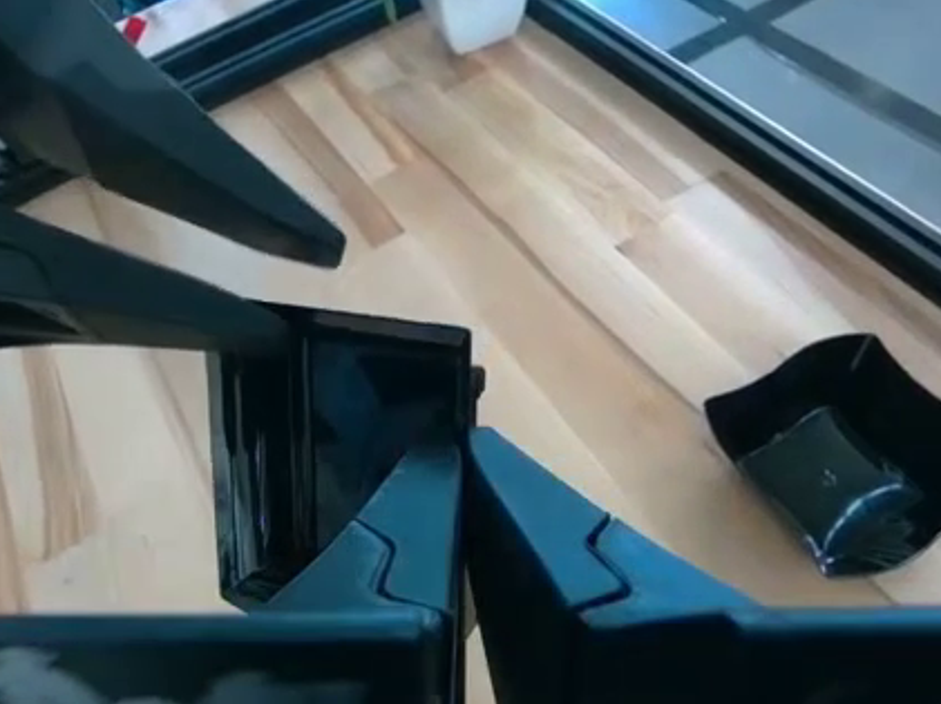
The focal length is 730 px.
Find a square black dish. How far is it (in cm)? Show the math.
Location: (863, 457)
Edge pixels: (805, 348), (919, 551)
Apparent span = √((919 − 805)² + (551 − 348)²) = 233 px
True span ≈ 9.1 cm
Depth = focal length × true span ÷ apparent span = 730 × 9.1 ÷ 233 = 28.5 cm
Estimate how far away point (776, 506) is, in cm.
30.8
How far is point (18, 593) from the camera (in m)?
0.348
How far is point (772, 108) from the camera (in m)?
1.667
